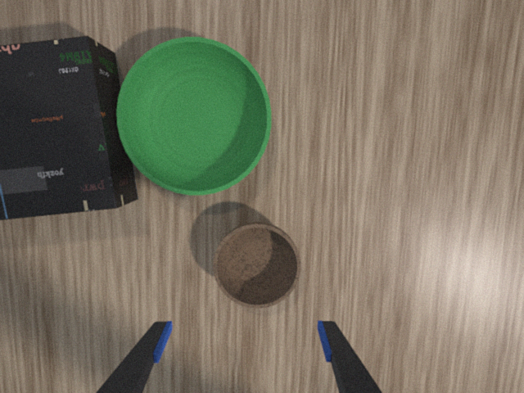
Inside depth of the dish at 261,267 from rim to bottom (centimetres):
2
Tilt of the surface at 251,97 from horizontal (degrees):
46
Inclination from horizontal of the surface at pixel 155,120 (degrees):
23
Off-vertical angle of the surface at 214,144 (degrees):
90
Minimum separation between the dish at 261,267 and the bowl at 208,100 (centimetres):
3
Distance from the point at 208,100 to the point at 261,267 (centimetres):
13
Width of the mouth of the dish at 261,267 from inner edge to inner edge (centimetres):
6
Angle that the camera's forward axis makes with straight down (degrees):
8
